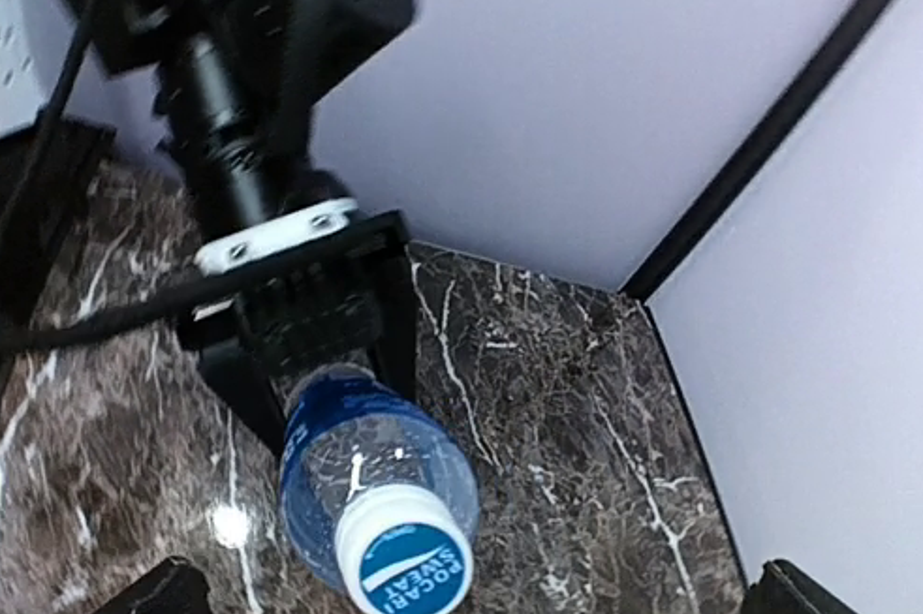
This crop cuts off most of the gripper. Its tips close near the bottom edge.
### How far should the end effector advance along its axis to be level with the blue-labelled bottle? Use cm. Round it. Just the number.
5

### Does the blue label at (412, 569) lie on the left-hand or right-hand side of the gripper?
left

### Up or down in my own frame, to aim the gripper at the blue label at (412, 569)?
down

